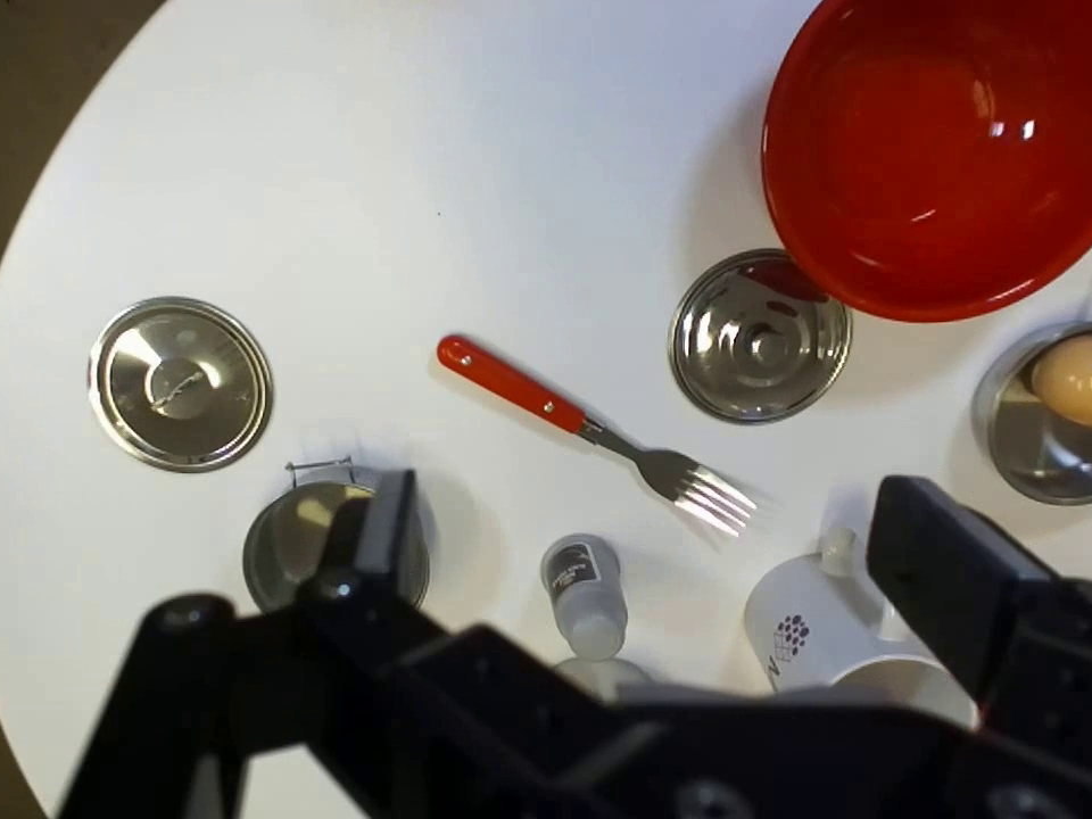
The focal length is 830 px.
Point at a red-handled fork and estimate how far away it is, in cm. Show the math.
Pixel: (590, 427)
Endpoints: (443, 338), (748, 520)
Apparent size = √((748 − 443)² + (520 − 338)²) = 355 px
Physical size ≈ 20.3 cm
Depth = focal length × physical size ÷ apparent size = 830 × 20.3 ÷ 355 = 47.5 cm
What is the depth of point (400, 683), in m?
0.095
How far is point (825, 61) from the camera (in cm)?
39.1
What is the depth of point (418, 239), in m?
0.432
